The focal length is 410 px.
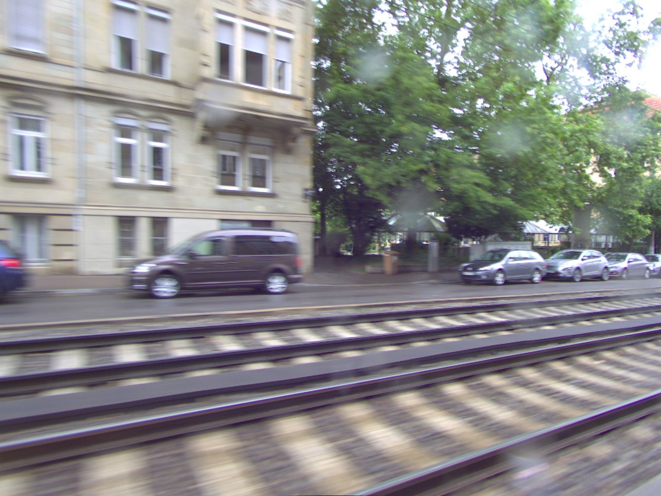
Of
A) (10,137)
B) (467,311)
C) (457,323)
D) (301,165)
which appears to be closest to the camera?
(457,323)

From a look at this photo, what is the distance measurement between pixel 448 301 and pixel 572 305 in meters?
3.53

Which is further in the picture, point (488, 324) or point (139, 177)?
point (139, 177)

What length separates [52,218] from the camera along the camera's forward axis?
12943 mm

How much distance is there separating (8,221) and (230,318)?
9916 millimetres

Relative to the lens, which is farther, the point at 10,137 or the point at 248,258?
the point at 10,137

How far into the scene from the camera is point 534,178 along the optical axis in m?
21.1

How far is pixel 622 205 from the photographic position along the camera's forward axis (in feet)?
90.5

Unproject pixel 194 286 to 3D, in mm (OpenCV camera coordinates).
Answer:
(-3587, 967, 10740)

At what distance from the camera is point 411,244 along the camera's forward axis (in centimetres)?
2390

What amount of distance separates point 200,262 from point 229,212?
5.19m

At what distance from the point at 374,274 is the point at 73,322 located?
13.1 metres

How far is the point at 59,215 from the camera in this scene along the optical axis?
42.8ft

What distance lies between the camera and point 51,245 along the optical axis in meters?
12.9

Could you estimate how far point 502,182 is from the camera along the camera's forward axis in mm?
16538

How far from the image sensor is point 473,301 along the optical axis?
10130 mm

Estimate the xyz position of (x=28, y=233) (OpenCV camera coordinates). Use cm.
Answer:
(-950, -42, 1293)

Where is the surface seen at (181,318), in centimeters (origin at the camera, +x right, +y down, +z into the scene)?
(-247, 113, 678)

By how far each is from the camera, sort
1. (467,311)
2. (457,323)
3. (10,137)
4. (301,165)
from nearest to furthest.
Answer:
1. (457,323)
2. (467,311)
3. (10,137)
4. (301,165)

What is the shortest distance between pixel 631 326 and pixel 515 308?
2288 mm

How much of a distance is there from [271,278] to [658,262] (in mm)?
25006

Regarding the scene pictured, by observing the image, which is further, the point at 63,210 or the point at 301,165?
the point at 301,165

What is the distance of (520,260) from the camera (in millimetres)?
17394
